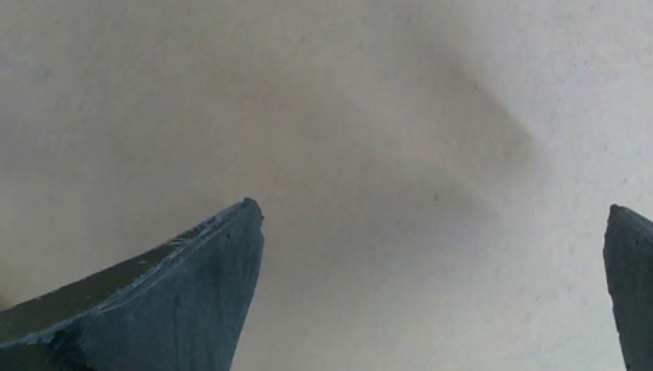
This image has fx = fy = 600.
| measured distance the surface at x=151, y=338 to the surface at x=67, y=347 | 2cm |
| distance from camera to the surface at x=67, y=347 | 8cm |
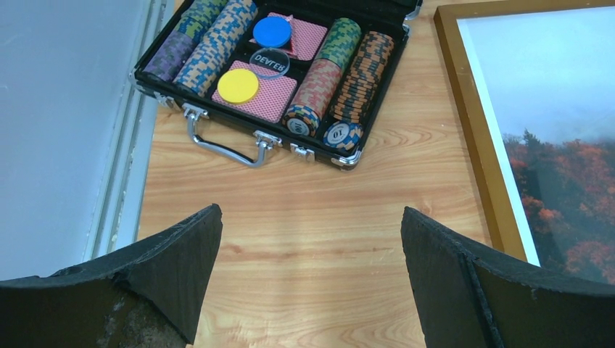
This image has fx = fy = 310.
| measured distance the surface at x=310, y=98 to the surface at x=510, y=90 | 25cm |
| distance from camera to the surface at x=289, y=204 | 36cm |
